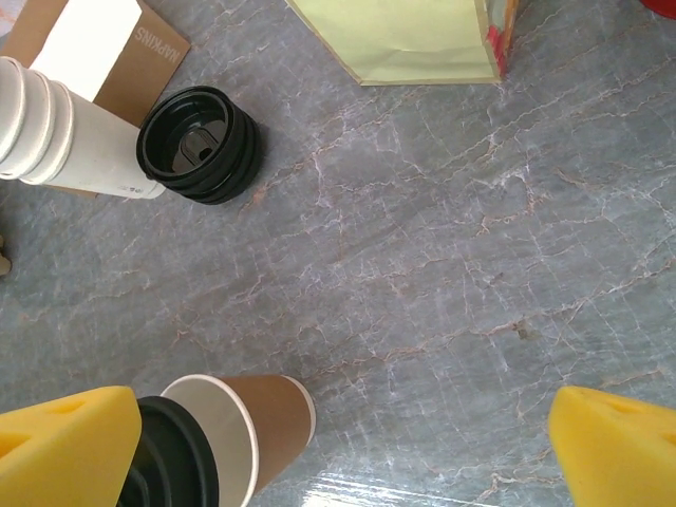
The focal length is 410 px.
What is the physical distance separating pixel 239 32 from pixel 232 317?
0.274 meters

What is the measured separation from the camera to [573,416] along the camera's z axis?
85 millimetres

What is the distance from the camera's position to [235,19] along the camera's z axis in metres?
0.405

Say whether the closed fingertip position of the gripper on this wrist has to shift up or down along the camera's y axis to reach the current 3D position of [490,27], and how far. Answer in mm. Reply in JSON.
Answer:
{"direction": "up", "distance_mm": 160}

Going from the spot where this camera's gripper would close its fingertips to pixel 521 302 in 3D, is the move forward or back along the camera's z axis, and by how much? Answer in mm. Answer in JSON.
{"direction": "forward", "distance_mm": 167}

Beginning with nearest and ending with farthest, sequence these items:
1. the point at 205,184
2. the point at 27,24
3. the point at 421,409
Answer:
the point at 421,409 < the point at 205,184 < the point at 27,24

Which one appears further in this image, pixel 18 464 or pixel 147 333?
pixel 147 333

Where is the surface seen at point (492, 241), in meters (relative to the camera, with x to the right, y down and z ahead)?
(0.099, -0.006, 0.272)

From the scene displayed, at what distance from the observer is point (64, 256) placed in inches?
19.10

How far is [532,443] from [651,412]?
20.2cm

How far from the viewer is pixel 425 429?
0.909 feet

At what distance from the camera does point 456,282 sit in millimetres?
280

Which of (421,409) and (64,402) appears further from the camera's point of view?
(421,409)

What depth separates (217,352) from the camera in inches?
14.35

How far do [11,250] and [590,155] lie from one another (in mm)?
660

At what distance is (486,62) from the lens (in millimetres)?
260

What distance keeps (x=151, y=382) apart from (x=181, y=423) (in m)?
0.215

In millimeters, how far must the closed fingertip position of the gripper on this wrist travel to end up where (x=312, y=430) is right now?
237

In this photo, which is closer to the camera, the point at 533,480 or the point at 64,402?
the point at 64,402

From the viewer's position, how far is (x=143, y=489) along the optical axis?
18.7 cm

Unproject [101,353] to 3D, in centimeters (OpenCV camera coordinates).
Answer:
(-25.5, 11.0, 43.4)

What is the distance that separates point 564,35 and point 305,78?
0.199 m

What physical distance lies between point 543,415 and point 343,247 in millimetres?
174

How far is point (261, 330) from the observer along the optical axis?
34.6cm

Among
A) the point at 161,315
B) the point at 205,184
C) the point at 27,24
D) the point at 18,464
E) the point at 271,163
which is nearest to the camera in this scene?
the point at 18,464

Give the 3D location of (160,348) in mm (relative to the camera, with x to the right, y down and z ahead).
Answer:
(-176, 95, 397)

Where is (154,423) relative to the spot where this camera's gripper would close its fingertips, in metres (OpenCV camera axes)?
(-0.096, 0.053, 0.116)
